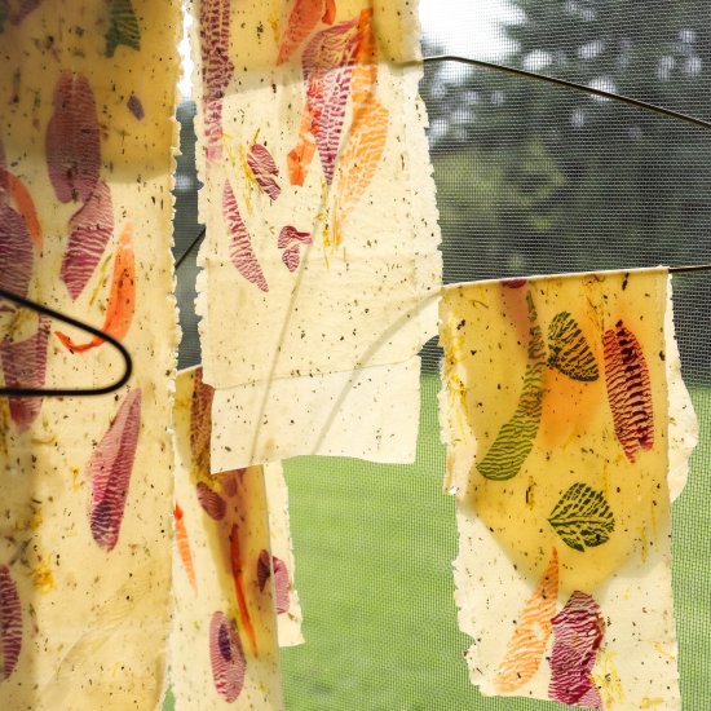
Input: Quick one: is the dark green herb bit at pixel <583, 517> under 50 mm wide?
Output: Yes.
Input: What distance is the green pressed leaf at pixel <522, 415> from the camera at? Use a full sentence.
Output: The distance from the camera to the green pressed leaf at pixel <522, 415> is 605 mm.
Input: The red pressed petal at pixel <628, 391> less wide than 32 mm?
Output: Yes.
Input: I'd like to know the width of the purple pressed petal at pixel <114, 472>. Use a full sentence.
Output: The estimated width of the purple pressed petal at pixel <114, 472> is 15 mm.
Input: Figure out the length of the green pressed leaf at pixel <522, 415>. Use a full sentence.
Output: In the real world, the longest dimension of the green pressed leaf at pixel <522, 415> is about 74 mm.
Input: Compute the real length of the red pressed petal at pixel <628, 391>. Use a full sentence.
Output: Taking its longest dimension, the red pressed petal at pixel <628, 391> measures about 53 mm.
